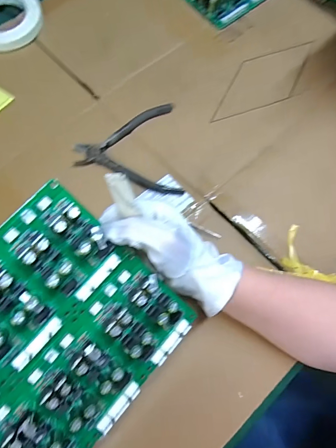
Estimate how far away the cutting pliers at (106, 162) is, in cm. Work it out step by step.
Opposite edges: (75, 146), (185, 192)
Actual size parallel to the image plane ≈ 15.7 cm
Size in the image = √((185 − 75)² + (192 − 146)²) = 119 px
Focal length ≈ 300 px
Depth = focal length × actual size / size in the image = 300 × 15.7 / 119 = 39.6 cm
